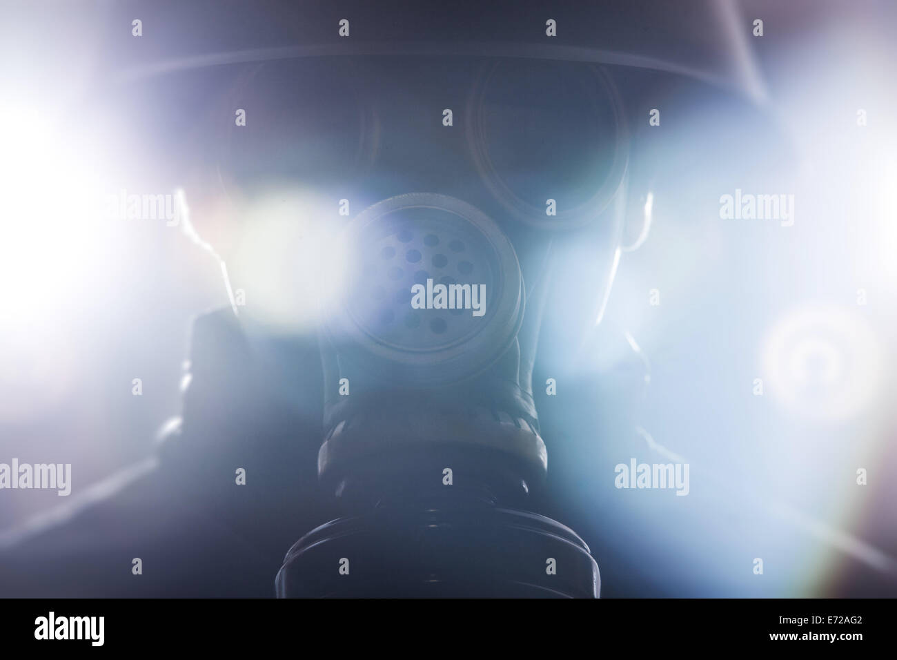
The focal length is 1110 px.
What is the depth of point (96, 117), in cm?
46.5
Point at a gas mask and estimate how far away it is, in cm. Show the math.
Location: (447, 302)
Endpoints: (425, 594), (468, 62)
Size in the image = √((468 - 425)² + (594 - 62)²) = 534 px
Physical size ≈ 22.0 cm
Distance = focal length × physical size / size in the image = 1110 × 22.0 / 534 = 45.7 cm
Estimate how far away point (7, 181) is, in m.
0.459
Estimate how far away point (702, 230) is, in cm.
48.6
